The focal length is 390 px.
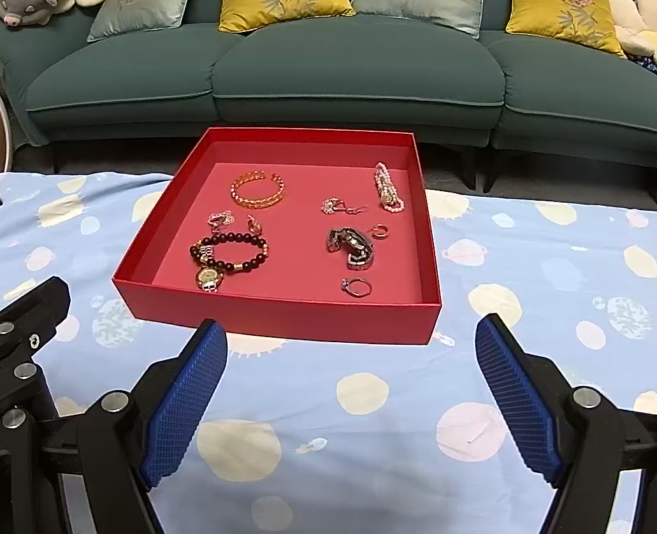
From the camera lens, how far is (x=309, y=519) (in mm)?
196

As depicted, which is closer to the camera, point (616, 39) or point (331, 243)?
point (331, 243)

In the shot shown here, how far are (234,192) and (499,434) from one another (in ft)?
1.082

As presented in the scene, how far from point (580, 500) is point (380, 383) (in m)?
0.217

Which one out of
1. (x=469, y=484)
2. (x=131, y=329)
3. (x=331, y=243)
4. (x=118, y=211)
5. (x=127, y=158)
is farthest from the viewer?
(x=127, y=158)

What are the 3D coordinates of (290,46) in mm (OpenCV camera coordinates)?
(-97, -526, 837)

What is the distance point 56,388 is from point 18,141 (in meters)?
1.249

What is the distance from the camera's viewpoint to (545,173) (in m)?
1.086

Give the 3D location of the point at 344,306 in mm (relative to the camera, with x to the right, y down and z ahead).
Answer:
(10, 25, 249)

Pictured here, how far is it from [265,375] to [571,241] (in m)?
0.315

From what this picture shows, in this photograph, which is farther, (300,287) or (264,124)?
(264,124)

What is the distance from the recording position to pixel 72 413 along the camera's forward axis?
0.764 ft

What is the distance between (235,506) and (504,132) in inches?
36.55

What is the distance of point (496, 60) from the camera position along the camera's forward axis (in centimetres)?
80.3

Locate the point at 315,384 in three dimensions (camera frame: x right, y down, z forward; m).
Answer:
(-0.009, 0.081, 0.260)

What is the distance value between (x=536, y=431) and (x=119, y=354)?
0.292m

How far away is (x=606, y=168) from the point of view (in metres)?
1.103

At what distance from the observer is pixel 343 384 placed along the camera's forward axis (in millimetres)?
260

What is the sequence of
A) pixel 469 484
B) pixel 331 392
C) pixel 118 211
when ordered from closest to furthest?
1. pixel 469 484
2. pixel 331 392
3. pixel 118 211

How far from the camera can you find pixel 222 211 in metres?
0.390

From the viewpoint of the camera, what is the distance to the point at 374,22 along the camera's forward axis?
94.1 centimetres

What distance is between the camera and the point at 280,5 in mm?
958
